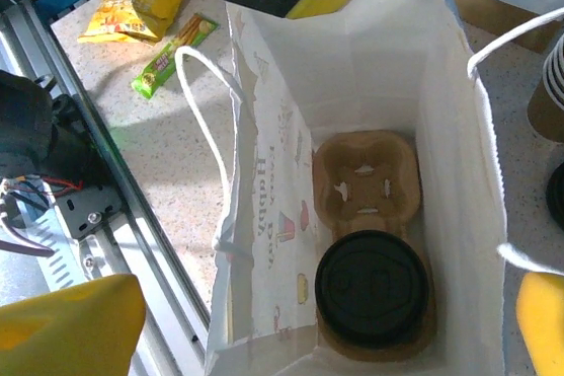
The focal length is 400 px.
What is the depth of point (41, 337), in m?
0.064
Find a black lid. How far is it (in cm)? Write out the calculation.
Location: (373, 285)
Edges: (357, 345), (385, 233)
Size in pixels = √((385 - 357)² + (345 - 233)²) = 115 px
Actual size ≈ 8.6 cm
Distance from the camera = focal length × actual size / size in pixels = 400 × 8.6 / 115 = 29.9 cm
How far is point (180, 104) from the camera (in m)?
0.506
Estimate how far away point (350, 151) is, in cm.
41.4
